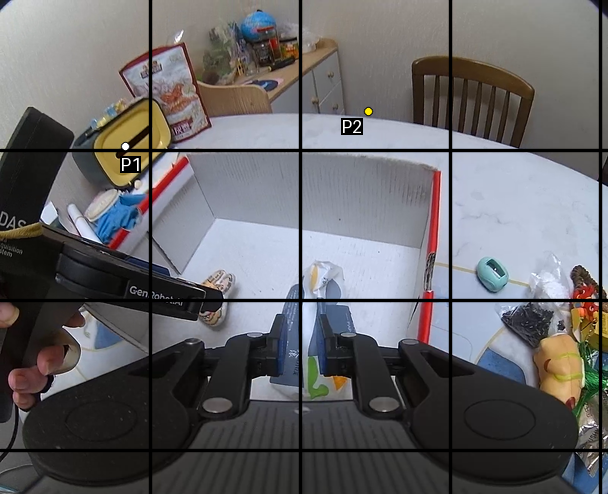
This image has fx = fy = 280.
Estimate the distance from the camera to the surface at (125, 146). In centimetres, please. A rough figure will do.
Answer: 45
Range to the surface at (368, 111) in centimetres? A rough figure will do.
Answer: 109
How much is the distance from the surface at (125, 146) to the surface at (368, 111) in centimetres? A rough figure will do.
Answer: 98
